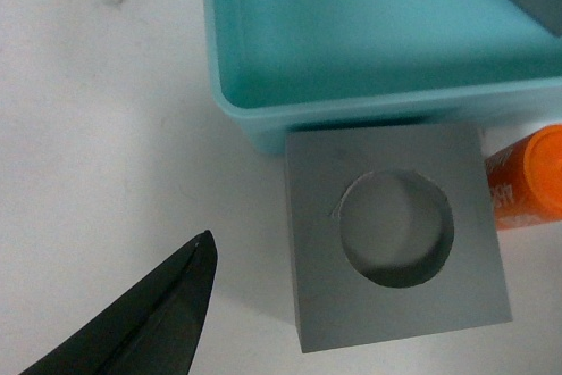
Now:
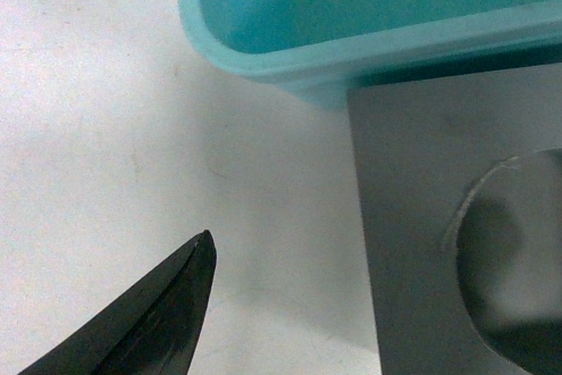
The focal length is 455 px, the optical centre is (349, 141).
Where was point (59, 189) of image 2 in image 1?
[65, 202]
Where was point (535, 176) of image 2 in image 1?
[383, 184]
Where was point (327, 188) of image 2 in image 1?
[265, 208]
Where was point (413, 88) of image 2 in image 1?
[320, 134]
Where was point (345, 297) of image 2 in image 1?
[273, 284]
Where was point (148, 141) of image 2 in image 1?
[137, 170]
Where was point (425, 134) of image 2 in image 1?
[325, 158]
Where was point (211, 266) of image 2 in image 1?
on the gripper
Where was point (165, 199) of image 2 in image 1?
[146, 212]
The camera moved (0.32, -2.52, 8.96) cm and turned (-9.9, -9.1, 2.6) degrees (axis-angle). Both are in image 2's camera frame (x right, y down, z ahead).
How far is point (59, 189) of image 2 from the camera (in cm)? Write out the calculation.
Match in image 1: (65, 202)
Lens distortion: small
With the camera's turn undone = (65, 202) rotated by (9.9, 9.1, -2.6) degrees = (160, 131)
Shift in x = 160 - 59 = 101 px
Pixels from centre = 160 - 349 = -189 px
Depth = (focal length × move right - pixels from centre × move ahead) / shift = (455 × 0.32 - (-189) × 8.96) / 101 = (145.6 - (-1693.44)) / 101 = 1839.04 / 101 = 18.2 cm
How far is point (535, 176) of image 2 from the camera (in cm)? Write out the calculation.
Match in image 1: (383, 184)
Lens distortion: small
With the camera's turn undone = (383, 184) rotated by (9.9, 9.1, -2.6) degrees = (457, 102)
Shift in x = 457 - 535 = -78 px
Pixels from centre = 457 - 349 = 108 px
Depth = (focal length × move right - pixels from centre × move ahead) / shift = (455 × 0.32 - 108 × 8.96) / (-78) = (145.6 - 967.68) / (-78) = -822.08 / (-78) = 10.5 cm
